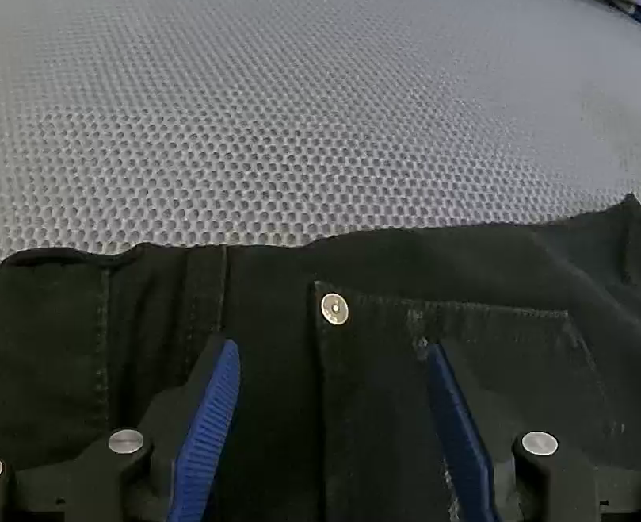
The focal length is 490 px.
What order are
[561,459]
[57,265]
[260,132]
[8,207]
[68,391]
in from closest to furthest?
[561,459] → [68,391] → [57,265] → [8,207] → [260,132]

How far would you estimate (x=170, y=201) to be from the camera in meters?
0.192

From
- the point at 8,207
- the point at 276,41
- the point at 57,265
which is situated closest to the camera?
the point at 57,265

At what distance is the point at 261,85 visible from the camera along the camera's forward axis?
23.8 centimetres

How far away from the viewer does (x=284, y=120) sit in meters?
0.227

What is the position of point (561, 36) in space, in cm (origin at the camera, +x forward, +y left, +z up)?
(35.1, -20.8, 18.9)

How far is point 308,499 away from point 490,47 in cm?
30.9

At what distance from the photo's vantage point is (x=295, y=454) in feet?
0.436

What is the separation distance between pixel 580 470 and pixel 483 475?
17mm

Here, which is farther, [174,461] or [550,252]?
[550,252]

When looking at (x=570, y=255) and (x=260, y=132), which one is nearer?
(x=570, y=255)

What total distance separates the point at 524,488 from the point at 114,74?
24.3cm

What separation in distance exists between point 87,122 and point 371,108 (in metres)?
0.142

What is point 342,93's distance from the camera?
246mm

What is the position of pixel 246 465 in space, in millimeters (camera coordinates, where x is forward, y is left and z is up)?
(128, 21, -58)

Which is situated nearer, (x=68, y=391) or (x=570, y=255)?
(x=68, y=391)

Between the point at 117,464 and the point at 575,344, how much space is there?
0.165 meters

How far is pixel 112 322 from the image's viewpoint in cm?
13.7

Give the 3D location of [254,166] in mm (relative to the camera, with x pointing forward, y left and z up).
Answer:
(211, 29, 41)

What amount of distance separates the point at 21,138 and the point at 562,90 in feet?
1.106

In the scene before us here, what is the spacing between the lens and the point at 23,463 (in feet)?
0.353

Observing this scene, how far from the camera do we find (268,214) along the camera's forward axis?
7.84 inches

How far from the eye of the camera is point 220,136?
0.214 meters
